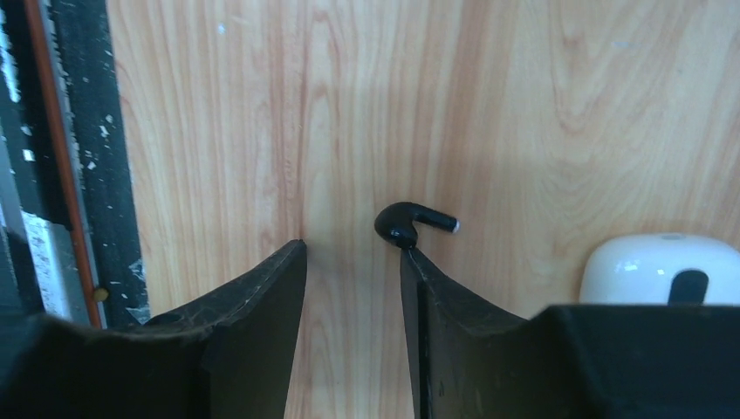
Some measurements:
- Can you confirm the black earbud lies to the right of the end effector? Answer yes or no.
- yes
